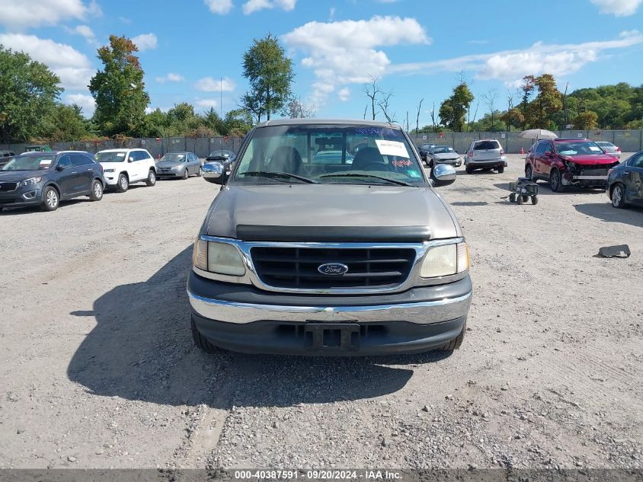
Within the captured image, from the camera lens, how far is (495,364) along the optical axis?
400 cm

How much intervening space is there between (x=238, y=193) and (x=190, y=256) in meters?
3.85

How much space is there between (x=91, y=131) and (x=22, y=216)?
66202mm

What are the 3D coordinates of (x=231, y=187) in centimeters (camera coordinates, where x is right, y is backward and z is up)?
(-77, -432, 46)

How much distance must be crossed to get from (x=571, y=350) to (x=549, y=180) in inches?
570

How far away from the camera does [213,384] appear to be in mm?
3637

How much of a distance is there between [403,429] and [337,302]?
0.87 meters

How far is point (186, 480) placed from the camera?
260cm

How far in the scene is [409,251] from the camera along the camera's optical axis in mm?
3330

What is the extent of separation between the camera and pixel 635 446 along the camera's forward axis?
288cm

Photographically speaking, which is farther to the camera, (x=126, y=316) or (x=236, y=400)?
(x=126, y=316)

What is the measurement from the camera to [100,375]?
12.5 ft

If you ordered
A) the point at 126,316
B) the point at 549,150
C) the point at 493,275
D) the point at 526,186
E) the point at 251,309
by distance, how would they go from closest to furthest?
the point at 251,309 < the point at 126,316 < the point at 493,275 < the point at 526,186 < the point at 549,150

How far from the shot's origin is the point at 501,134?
170 ft

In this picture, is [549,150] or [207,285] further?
[549,150]

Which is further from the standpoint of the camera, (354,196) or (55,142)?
(55,142)

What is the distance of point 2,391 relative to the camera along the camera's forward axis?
3560 millimetres

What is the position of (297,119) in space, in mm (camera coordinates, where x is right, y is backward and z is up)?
(-252, -5266, 1272)

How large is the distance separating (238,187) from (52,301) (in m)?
3.00

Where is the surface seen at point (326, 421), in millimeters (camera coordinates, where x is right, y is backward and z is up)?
(31, -3170, -1141)

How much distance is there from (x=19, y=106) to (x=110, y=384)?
50.1 metres

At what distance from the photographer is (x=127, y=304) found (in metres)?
5.50

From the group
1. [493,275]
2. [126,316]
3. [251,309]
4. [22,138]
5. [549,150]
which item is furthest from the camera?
[22,138]
